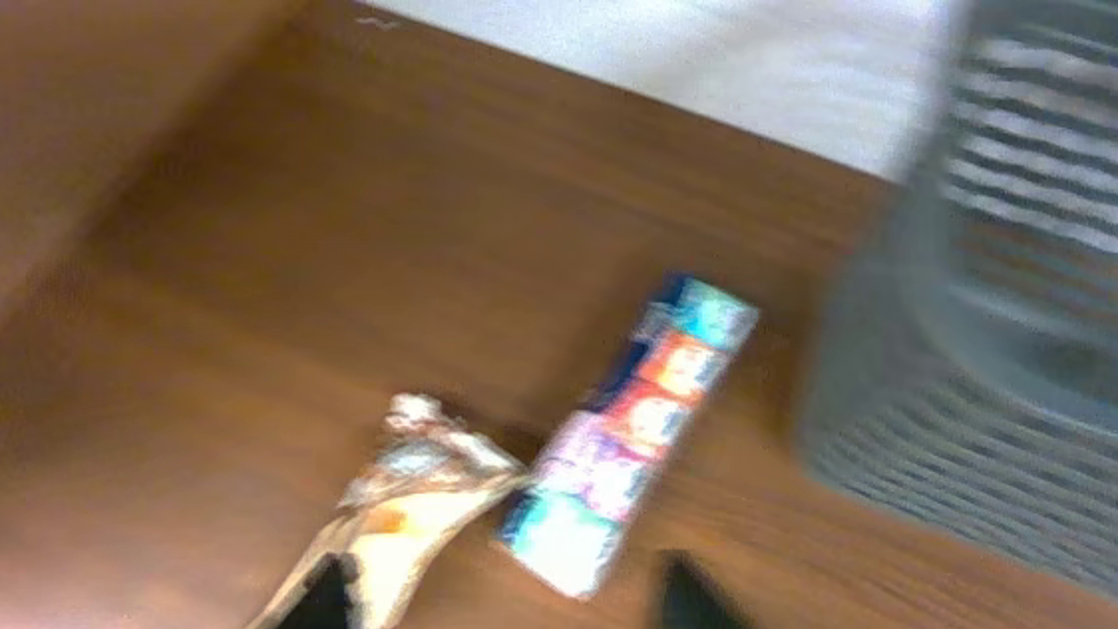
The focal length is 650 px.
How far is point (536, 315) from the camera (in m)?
0.579
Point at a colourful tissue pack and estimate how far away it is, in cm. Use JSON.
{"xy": [599, 464], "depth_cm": 46.0}
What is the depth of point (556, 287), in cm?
59.3
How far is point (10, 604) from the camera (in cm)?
46.4
